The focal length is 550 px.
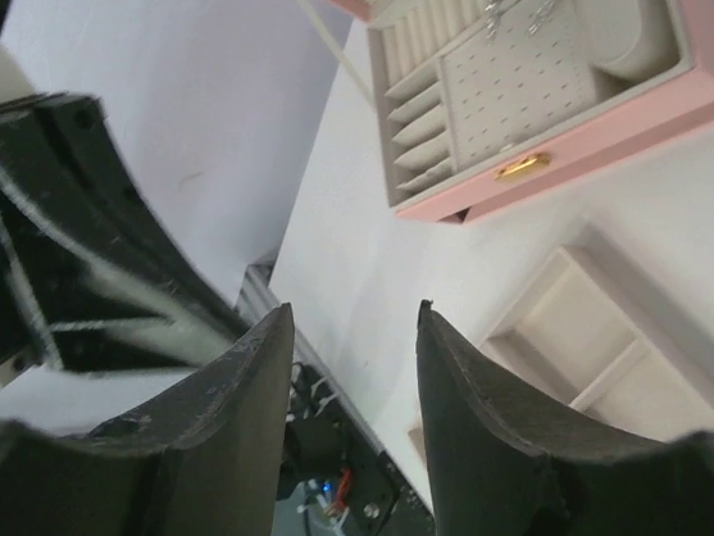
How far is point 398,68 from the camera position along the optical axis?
0.440 meters

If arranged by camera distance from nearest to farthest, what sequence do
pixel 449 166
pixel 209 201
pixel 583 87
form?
pixel 583 87, pixel 449 166, pixel 209 201

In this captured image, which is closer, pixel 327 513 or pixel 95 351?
pixel 95 351

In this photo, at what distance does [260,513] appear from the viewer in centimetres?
9.2

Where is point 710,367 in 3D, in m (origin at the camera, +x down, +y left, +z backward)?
(0.057, -0.203, -0.314)

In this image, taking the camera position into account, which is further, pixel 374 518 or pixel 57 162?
pixel 374 518

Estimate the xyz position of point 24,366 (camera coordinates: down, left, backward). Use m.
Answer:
(0.037, 0.127, -0.211)

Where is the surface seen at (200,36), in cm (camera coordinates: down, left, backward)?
(-25.7, 17.4, -60.7)

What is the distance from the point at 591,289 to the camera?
14.64 inches

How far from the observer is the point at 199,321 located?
0.643ft

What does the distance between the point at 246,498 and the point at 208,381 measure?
0.021m

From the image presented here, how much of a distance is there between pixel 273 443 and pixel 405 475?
0.451m

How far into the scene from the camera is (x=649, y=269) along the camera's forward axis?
0.345 m

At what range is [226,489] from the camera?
0.227 feet

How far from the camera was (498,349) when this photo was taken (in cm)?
41.4

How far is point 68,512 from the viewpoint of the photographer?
0.039 meters

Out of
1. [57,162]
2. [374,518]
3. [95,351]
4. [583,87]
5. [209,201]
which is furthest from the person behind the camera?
[209,201]

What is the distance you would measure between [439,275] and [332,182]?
20.5 centimetres

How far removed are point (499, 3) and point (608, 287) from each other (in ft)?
0.641

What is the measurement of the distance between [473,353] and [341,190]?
1.740 feet

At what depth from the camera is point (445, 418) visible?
0.094 m

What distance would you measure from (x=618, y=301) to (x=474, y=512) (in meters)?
0.303

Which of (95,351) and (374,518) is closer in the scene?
(95,351)
